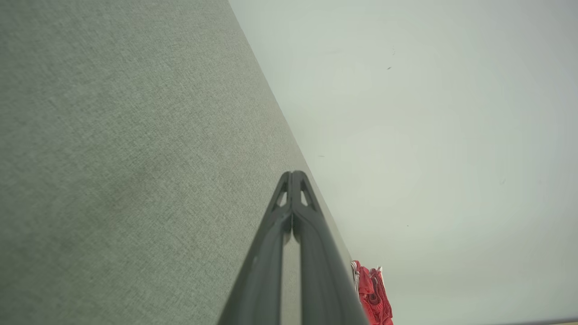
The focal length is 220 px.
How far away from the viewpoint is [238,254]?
23.9cm

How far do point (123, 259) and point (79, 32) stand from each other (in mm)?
165

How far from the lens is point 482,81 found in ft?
1.626

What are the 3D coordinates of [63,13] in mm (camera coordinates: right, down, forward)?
(-158, -111, 141)

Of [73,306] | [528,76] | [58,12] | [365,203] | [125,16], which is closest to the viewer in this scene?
[73,306]

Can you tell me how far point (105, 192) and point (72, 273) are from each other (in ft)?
0.166

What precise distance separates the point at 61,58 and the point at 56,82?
0.063 ft

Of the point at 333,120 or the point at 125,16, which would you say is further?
the point at 333,120

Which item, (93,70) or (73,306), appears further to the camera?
(93,70)

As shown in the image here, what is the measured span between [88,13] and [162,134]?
10.4 cm

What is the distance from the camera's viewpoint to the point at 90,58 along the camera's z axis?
0.153 metres

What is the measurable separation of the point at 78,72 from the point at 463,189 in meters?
0.906

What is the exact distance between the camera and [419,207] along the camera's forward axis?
29.56 inches

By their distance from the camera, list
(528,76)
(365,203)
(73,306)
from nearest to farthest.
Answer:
(73,306)
(528,76)
(365,203)

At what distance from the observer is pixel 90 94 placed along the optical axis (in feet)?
0.484

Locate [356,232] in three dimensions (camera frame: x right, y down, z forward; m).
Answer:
(0.261, 0.234, 0.842)

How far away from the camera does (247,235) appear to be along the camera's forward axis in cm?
26.5

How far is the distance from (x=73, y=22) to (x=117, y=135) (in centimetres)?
8.7

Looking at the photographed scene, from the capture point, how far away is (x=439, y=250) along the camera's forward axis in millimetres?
840

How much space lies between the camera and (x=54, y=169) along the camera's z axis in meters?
0.121

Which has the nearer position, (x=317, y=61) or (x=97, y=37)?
(x=97, y=37)

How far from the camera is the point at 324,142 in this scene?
666mm

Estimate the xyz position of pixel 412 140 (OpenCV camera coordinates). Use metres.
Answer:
(0.362, -0.094, 0.636)
